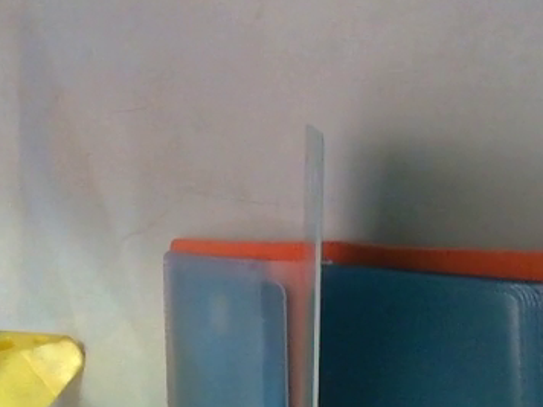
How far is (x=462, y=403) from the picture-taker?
0.341 feet

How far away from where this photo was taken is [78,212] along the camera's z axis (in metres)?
0.264

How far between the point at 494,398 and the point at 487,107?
0.054 m

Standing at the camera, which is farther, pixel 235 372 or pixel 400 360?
pixel 235 372

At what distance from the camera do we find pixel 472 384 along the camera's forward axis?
4.04 inches

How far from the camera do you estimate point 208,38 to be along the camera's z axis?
0.612ft

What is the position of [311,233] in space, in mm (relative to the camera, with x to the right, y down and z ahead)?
(10, 7, 145)

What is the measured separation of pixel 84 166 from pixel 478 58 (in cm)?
18.5

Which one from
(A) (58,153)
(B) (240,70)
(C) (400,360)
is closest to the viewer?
(C) (400,360)

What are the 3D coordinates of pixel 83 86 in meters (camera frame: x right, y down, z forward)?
(-0.078, -0.049, 0.257)

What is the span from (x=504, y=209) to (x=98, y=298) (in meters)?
0.184

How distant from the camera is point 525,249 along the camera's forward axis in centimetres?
10.8

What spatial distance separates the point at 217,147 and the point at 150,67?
5.0 centimetres

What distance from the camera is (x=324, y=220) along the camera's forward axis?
148 millimetres

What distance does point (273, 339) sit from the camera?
0.479 feet

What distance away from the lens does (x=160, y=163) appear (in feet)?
0.689
